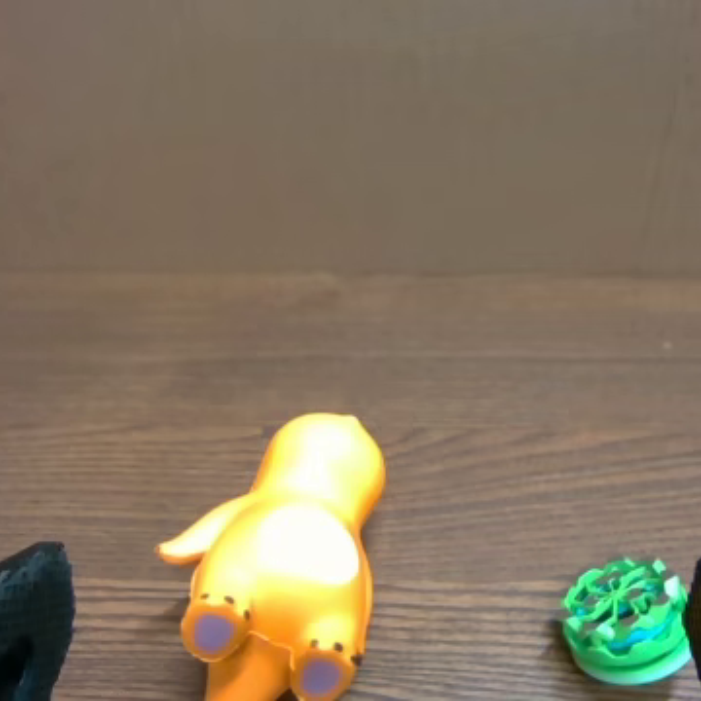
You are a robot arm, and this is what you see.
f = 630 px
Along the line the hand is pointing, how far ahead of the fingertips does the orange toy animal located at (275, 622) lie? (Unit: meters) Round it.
The axial distance from the jaws to the orange toy animal located at (275, 622) is 0.08 meters.

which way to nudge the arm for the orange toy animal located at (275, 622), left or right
The side of the gripper that the orange toy animal located at (275, 622) is on is the left.

